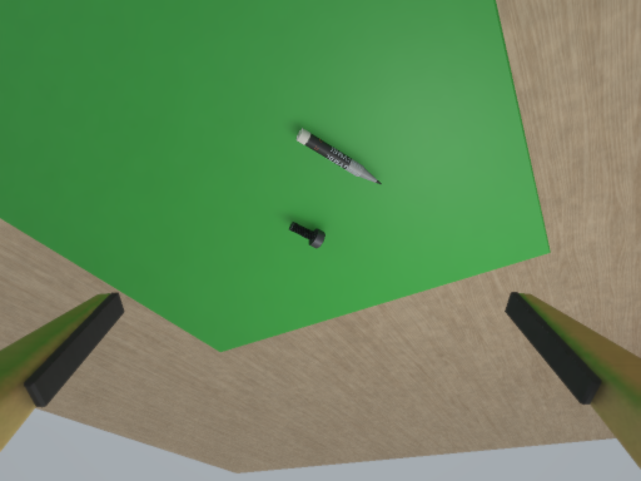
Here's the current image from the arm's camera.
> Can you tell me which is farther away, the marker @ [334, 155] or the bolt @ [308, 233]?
The bolt
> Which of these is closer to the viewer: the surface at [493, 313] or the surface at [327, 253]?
The surface at [327, 253]
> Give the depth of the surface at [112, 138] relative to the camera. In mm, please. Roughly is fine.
~331 mm
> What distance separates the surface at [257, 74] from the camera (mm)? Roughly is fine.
~282 mm
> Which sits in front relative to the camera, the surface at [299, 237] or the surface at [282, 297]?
The surface at [299, 237]
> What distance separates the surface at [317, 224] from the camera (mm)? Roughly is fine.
~398 mm
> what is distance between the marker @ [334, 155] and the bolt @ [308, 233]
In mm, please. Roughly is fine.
~107 mm
